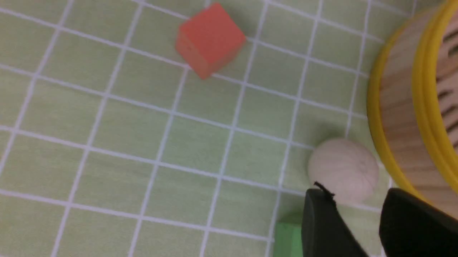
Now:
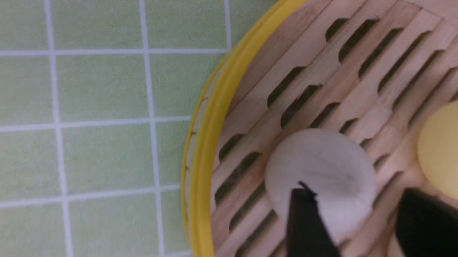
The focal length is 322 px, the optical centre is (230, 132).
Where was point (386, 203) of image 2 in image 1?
out of view
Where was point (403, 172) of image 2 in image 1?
out of view
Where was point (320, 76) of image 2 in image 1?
out of view
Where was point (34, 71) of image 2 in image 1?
out of view
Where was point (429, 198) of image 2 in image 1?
on the gripper
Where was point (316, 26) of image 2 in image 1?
out of view
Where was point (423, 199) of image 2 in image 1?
on the gripper
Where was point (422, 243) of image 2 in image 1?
on the gripper
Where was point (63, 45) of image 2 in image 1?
out of view
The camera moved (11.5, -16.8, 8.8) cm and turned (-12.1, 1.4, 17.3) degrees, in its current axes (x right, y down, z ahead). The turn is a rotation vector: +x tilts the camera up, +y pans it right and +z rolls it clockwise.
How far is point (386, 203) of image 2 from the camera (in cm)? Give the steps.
In image 1: out of view, so can't triangulate
Depth by eye ≈ 18.4 cm
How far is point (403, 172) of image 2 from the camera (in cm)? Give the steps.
In image 1: out of view, so can't triangulate
Depth by eye ≈ 18.7 cm
